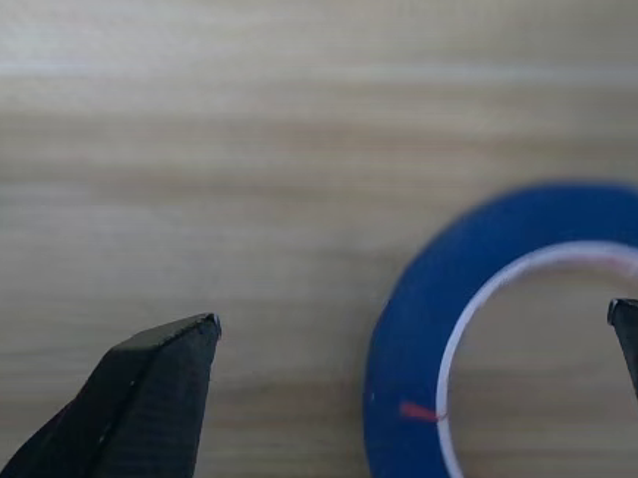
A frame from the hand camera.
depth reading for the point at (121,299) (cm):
15
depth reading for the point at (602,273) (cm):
14
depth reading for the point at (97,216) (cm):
16
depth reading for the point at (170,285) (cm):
15
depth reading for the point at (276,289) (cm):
15
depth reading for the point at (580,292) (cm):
14
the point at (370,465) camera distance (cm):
12
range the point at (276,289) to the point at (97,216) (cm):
5
